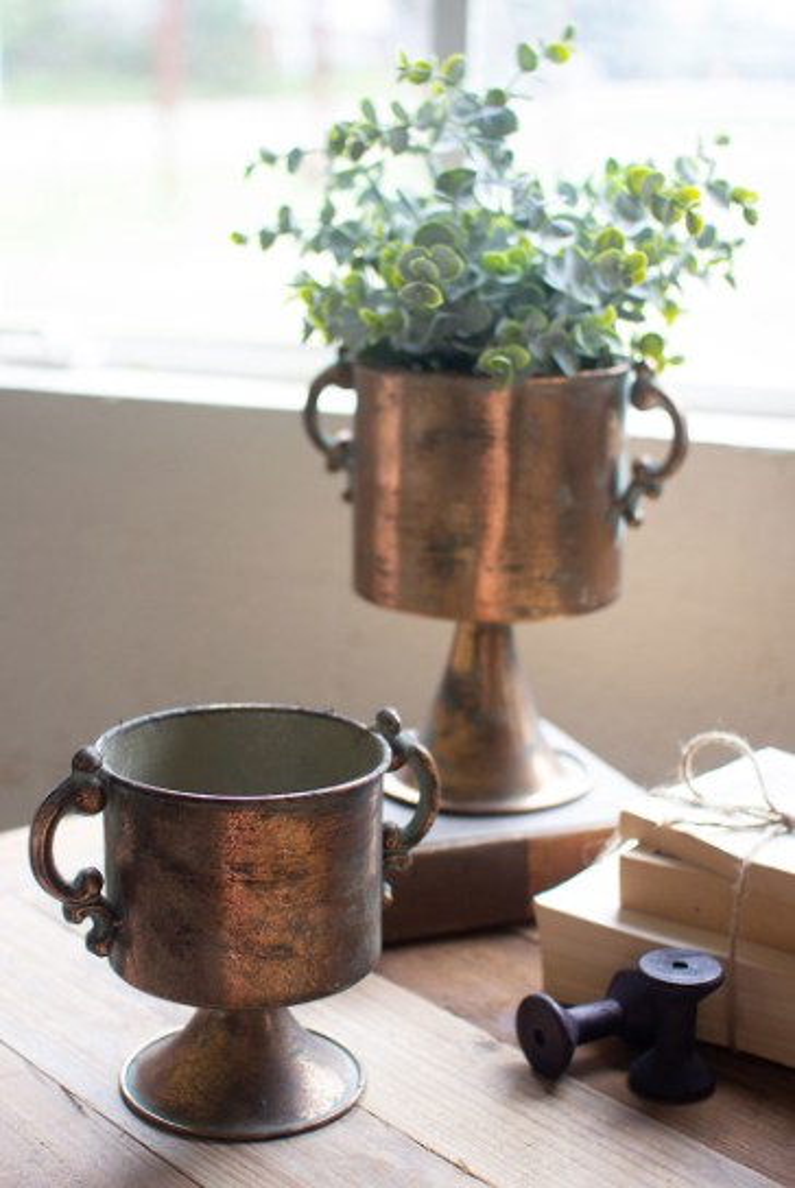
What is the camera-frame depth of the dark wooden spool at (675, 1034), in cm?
65.6
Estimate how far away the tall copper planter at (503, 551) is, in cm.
86.9
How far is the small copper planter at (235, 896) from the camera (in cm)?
59.7
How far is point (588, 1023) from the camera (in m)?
0.67
